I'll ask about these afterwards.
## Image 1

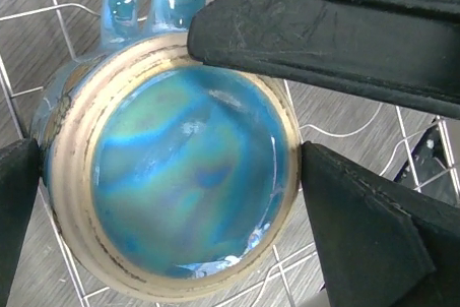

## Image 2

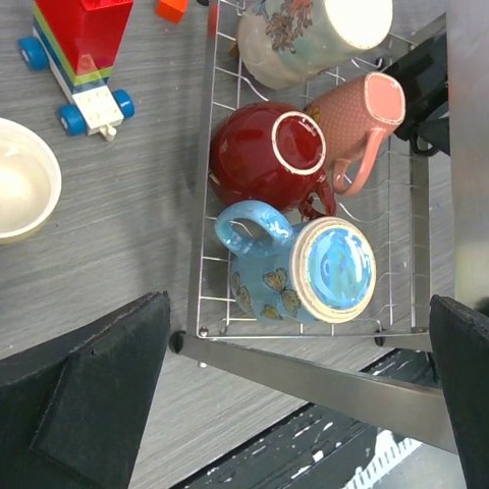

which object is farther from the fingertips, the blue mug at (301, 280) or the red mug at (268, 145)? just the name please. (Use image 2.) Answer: red mug
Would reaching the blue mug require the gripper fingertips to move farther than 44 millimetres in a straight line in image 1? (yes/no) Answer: No
